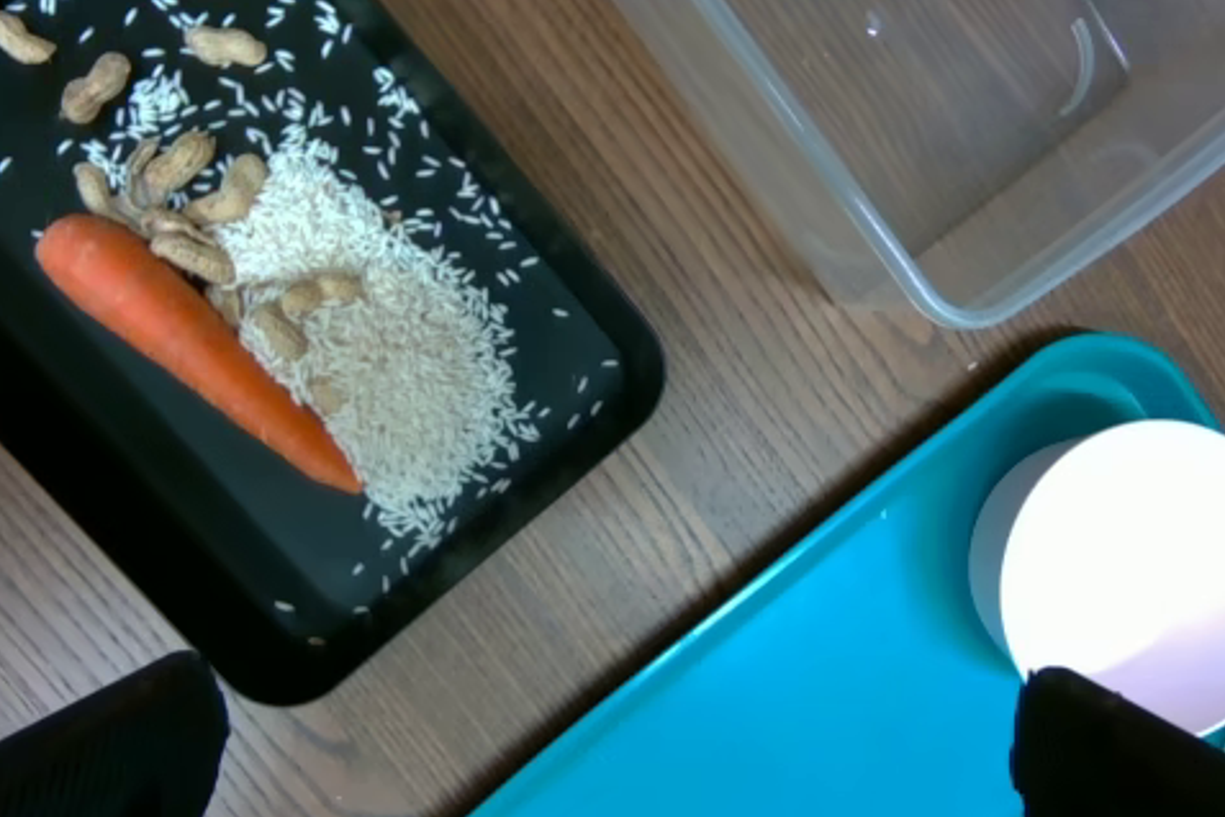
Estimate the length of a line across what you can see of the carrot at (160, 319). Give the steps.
True size ≈ 13.4 cm
Edge pixels: (54, 224), (354, 493)
Apparent size = sqrt((354 - 54)^2 + (493 - 224)^2) = 403 px
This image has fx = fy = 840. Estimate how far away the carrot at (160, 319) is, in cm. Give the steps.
Distance from the camera = focal length * true size / apparent size = 840 * 13.4 / 403 = 27.9 cm
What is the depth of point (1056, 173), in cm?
32.9
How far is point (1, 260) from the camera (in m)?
0.298
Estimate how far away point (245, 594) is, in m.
0.311
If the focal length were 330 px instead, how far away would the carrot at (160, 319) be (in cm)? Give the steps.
Distance from the camera = focal length * true size / apparent size = 330 * 13.4 / 403 = 11.0 cm
